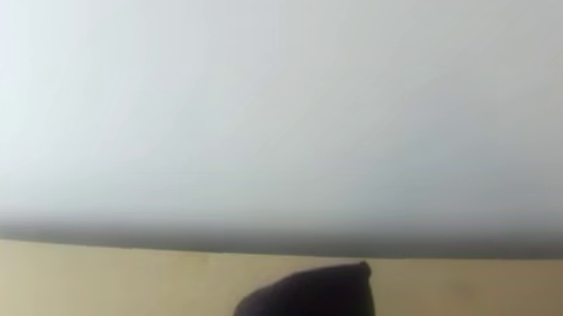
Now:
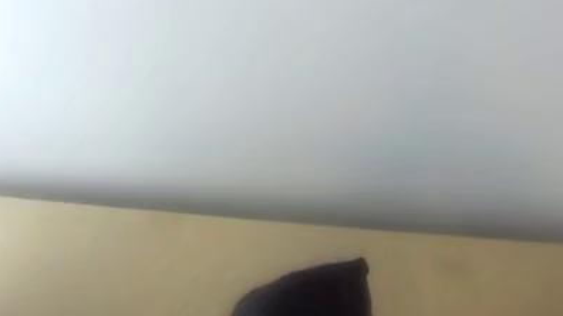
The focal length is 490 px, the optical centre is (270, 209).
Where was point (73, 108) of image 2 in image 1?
[91, 155]
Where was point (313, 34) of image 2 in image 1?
[313, 76]
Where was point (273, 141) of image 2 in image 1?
[283, 177]
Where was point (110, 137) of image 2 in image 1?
[128, 180]
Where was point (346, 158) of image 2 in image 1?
[352, 189]
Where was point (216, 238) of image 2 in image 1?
[235, 273]
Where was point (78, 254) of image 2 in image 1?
[106, 294]
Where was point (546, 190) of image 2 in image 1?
[545, 205]
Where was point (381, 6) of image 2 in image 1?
[375, 46]
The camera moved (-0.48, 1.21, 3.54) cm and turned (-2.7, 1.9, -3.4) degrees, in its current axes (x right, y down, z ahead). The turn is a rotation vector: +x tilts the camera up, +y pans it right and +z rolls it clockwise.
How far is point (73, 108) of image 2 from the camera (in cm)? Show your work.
In image 1: (91, 155)
Lens distortion: too large to triangulate
Depth: about 63.4 cm
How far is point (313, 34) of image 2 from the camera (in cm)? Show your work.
In image 1: (313, 76)
Lens distortion: too large to triangulate
Depth: about 48.1 cm
